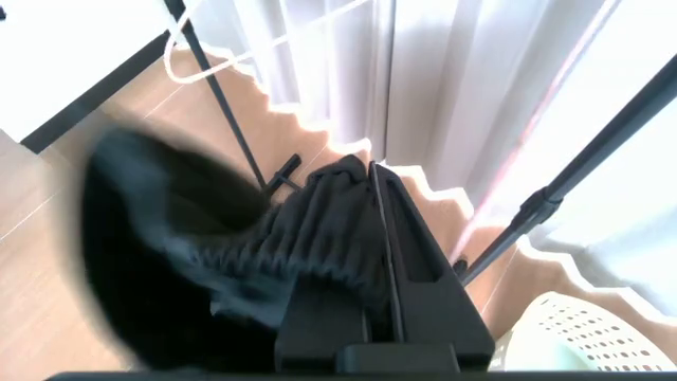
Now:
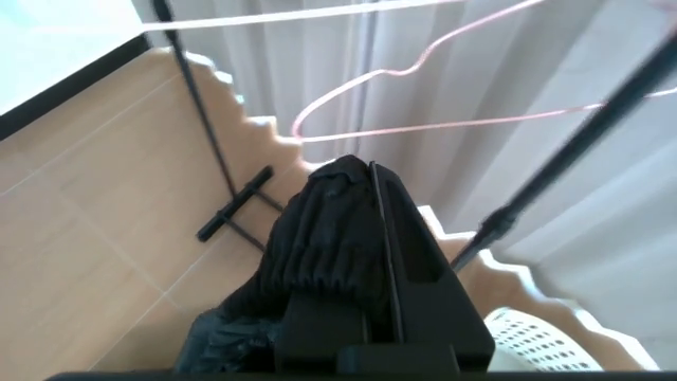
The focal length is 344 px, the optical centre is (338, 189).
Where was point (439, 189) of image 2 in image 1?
[474, 169]
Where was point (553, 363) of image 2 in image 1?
[608, 350]
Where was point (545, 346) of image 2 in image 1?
[598, 332]
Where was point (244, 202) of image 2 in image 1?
[274, 192]
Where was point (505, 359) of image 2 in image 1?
[553, 345]
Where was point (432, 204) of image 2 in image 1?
[464, 186]
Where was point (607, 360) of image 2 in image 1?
[671, 347]
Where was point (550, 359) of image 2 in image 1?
[604, 346]
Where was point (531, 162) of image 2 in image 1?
[577, 134]
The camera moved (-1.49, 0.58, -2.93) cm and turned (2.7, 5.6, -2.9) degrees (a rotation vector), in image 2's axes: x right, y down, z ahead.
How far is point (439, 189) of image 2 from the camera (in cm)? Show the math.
Same point in image 1: (474, 169)
Lens distortion: small
With the camera's turn undone = (474, 169) rotated by (-2.7, -5.6, 2.9) degrees = (437, 191)
Parallax in x = 437 − 439 = -2 px, too small to triangulate
Depth ≈ 119.9 cm
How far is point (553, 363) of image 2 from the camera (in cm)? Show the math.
Same point in image 1: (608, 350)
Lens distortion: small
With the camera's turn undone = (608, 350) rotated by (-2.7, -5.6, 2.9) degrees = (555, 371)
Parallax in y = 371 − 363 = 8 px, too small to triangulate
Depth ≈ 94.7 cm
